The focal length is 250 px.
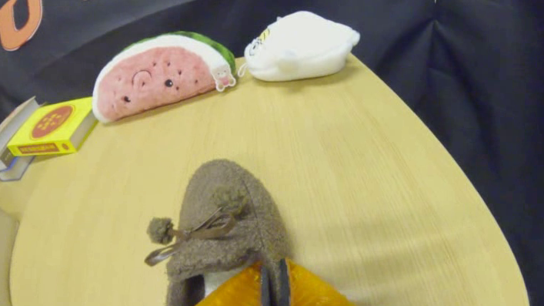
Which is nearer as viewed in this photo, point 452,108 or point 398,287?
point 398,287

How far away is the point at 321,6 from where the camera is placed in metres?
0.589

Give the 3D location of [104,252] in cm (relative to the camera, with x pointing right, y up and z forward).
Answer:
(-20.2, -13.5, 22.0)

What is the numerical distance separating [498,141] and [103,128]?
0.979m

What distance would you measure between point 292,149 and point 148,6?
65.5 cm

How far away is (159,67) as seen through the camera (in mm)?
383

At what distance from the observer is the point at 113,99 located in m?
0.405

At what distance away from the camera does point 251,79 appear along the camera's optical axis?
18.68 inches

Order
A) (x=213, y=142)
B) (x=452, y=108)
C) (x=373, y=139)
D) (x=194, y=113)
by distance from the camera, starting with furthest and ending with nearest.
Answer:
(x=452, y=108)
(x=194, y=113)
(x=213, y=142)
(x=373, y=139)

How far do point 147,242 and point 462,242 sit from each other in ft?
1.039

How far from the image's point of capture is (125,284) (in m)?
0.187

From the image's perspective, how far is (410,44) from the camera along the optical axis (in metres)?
0.645

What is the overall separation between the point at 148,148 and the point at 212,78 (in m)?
0.180

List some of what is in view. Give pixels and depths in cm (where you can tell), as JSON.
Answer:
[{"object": "table", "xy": [371, 179], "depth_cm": 24.4}, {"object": "white soft pouch", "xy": [300, 46], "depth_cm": 35.9}, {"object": "yellow box", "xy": [51, 127]}, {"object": "shoe", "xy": [225, 217]}, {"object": "plush watermelon slice", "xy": [159, 75], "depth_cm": 39.1}]

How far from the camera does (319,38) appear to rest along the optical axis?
1.166 feet

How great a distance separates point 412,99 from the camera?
80.1 centimetres

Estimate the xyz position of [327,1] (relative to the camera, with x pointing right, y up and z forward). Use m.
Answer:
(0.153, 0.503, 0.577)

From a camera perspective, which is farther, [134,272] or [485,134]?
[485,134]
